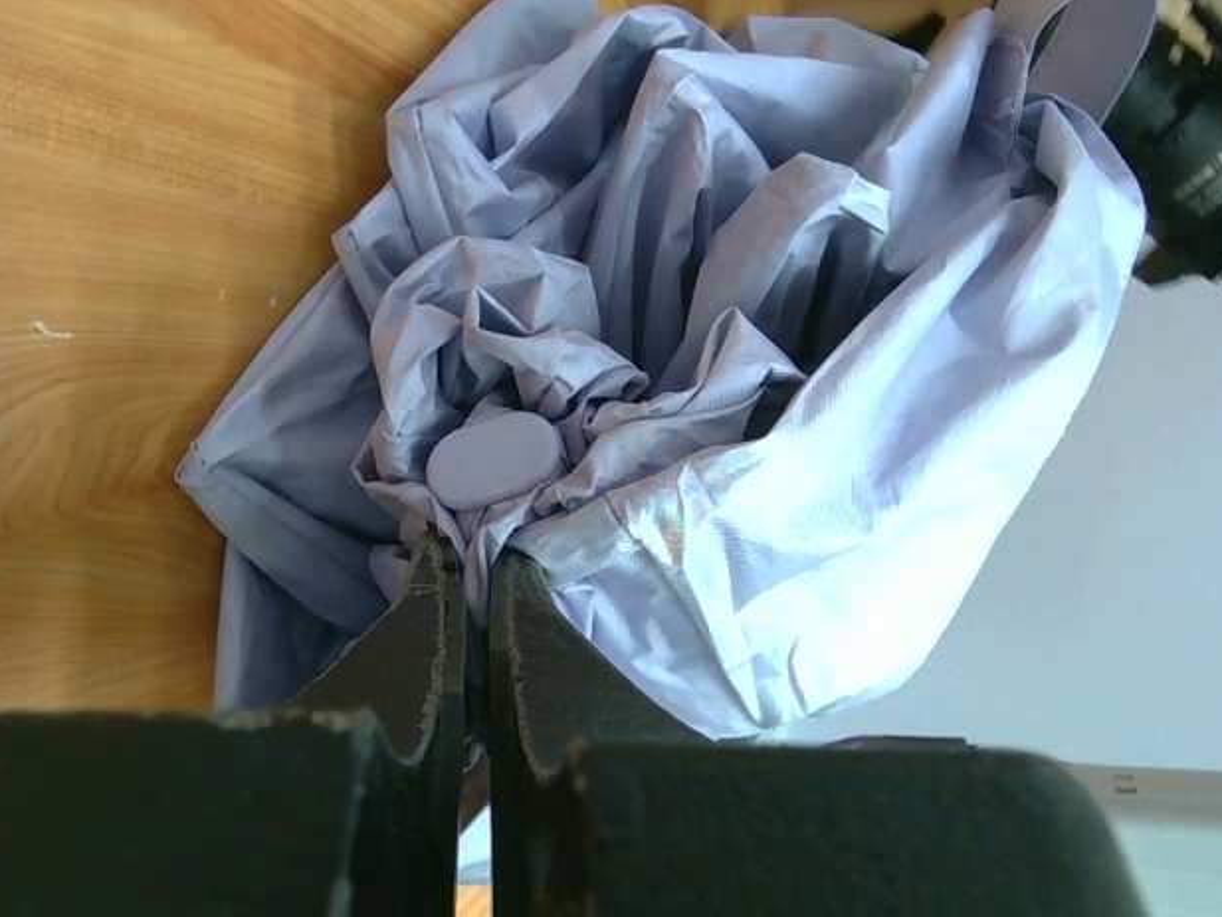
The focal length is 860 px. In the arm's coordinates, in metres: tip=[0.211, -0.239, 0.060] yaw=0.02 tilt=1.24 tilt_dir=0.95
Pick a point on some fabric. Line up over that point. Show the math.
Fabric: pixel (753, 248)
Where the gripper would land: (478, 550)
Error right in the picture: about 0.043 m
Error up in the picture: about 0.057 m
Picture right, in the arm's axes = (cos(yaw), sin(yaw)) = (cos(0.02), sin(0.02)) = (1.000, 0.020)
Picture up, in the arm's axes = (-sin(yaw), cos(yaw)) = (-0.020, 1.000)
Move = error right * picture right + error up * picture up = 0.043 * (1.000, 0.020) + 0.057 * (-0.020, 1.000) = (0.042, 0.058) m
Target = tip + move = (0.211, -0.239) + (0.042, 0.058) = (0.253, -0.181) m
Distance to move = sqrt(0.042^2 + 0.058^2) = 0.072 m
Lined up already (within 0.02 m)? 0.072 >= 0.02, so no
